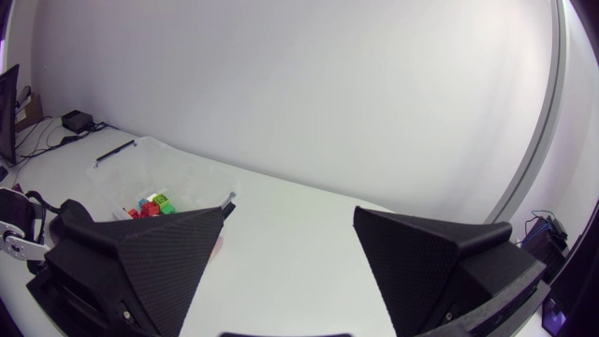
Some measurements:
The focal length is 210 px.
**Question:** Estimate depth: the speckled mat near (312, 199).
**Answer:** There isn't a speckled mat in this view.

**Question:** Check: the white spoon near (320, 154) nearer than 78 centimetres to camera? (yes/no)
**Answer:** I don't see the white spoon anywhere in the frame.

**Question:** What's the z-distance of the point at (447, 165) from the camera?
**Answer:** 59.1 centimetres or so.

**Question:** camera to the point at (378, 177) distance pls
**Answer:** About 65.5 centimetres from the camera.

